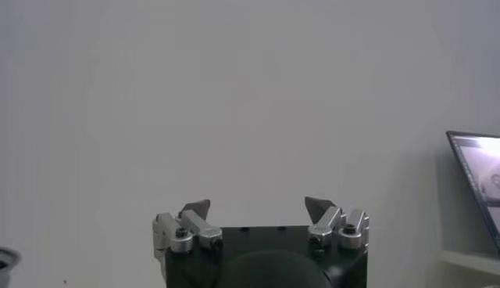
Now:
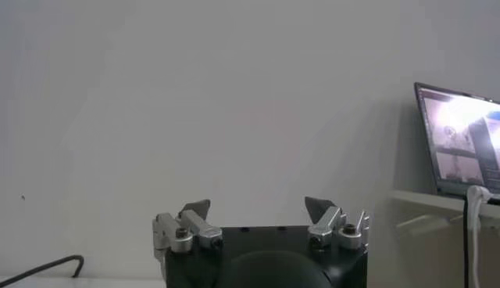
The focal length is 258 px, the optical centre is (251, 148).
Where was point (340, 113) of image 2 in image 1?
[370, 169]
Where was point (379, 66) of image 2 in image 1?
[405, 117]
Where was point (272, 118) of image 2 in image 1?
[300, 181]
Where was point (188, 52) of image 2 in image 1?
[215, 125]
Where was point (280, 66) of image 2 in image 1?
[304, 129]
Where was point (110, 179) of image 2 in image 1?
[144, 255]
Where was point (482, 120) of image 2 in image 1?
out of view
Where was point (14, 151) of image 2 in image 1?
[58, 232]
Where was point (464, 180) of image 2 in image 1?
out of view
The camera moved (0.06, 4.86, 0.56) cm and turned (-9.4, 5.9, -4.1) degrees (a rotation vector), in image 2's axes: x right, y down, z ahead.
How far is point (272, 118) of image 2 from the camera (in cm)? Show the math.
Same point in image 1: (300, 181)
Lens distortion: small
Corrected for the turn = (300, 181) rotated by (9.4, -5.9, 4.1) degrees = (272, 141)
Disparity in y = 141 - 118 = 23 px
Pixels from centre = 141 - 148 = -7 px
Depth = (focal length × move down - pixels from centre × move ahead) / disparity = (258 × 4.86 - (-7) × 0.56) / 23 = (1253.88 - (-3.92)) / 23 = 1257.8 / 23 = 54.7 cm
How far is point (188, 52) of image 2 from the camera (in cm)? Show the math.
Same point in image 1: (215, 125)
Lens distortion: small
Corrected for the turn = (215, 125) rotated by (9.4, -5.9, 4.1) degrees = (189, 77)
Disparity in y = 77 - 52 = 25 px
Pixels from centre = 77 - 148 = -71 px
Depth = (focal length × move down - pixels from centre × move ahead) / disparity = (258 × 4.86 - (-71) × 0.56) / 25 = (1253.88 - (-39.76)) / 25 = 1293.64 / 25 = 51.7 cm
